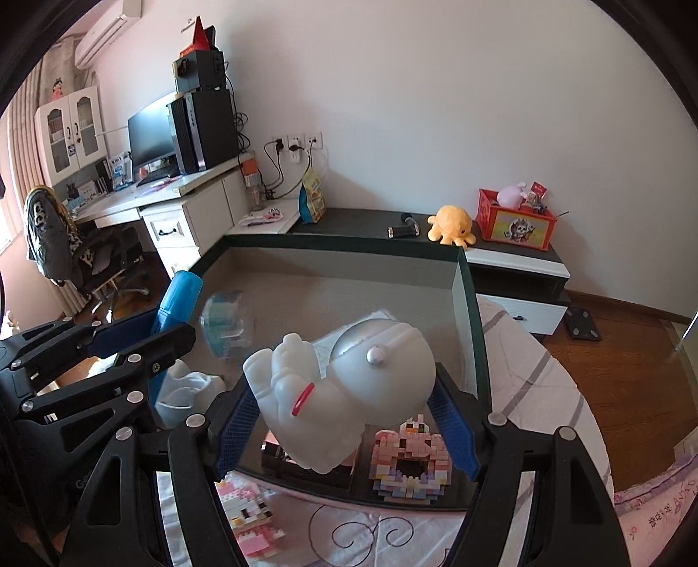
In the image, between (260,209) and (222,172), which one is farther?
(260,209)

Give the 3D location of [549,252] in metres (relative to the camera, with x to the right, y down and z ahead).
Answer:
(0.901, -0.205, 0.914)

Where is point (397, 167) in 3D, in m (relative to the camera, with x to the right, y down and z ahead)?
(0.242, -0.594, 1.094)

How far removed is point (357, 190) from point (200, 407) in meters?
1.222

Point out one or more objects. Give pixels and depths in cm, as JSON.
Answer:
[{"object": "astronaut", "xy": [349, 393], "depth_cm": 8.7}]

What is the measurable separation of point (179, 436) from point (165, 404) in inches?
4.57

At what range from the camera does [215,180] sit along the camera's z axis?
982 mm

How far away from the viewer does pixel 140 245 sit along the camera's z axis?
1379mm

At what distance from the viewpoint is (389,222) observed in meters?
1.127

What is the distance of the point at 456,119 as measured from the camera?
0.879 m

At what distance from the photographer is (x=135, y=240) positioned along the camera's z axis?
1353 mm

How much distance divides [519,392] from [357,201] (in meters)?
1.205

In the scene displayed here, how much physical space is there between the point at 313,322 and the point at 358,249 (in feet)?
0.299

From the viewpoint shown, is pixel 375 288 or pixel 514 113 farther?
pixel 514 113

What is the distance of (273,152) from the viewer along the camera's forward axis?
115.1 centimetres

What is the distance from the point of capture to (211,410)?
0.253 ft

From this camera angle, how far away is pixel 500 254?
910 mm

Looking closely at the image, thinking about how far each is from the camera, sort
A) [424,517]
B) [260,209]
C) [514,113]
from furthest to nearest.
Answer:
[260,209] > [514,113] > [424,517]
